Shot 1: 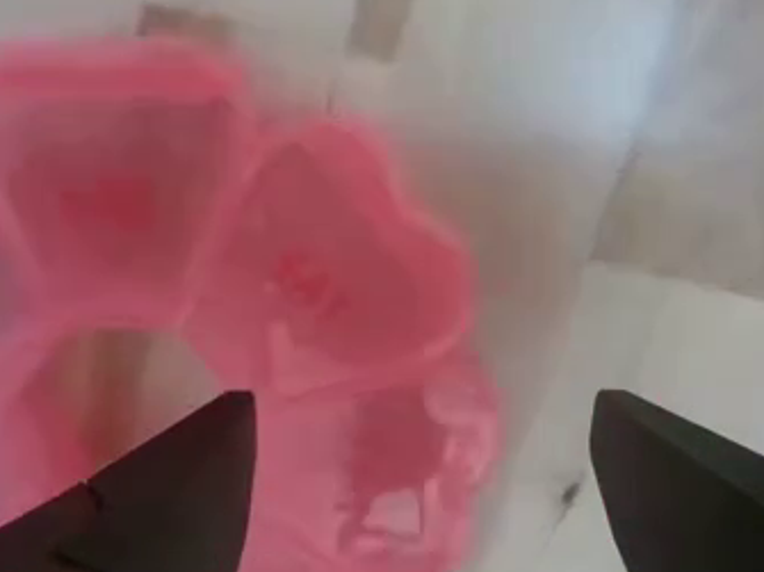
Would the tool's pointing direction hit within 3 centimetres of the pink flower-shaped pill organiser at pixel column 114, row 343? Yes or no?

no

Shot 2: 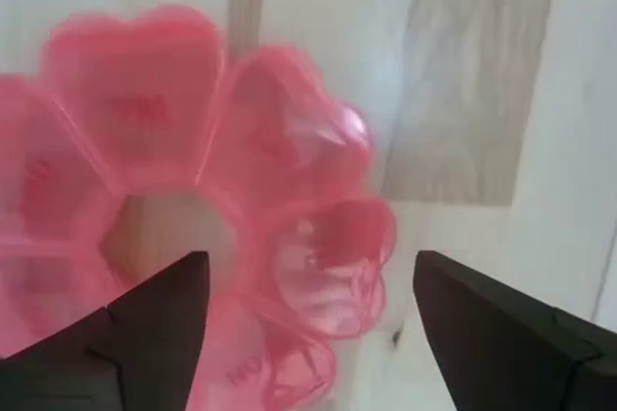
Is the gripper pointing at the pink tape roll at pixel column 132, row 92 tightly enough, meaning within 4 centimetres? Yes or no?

no

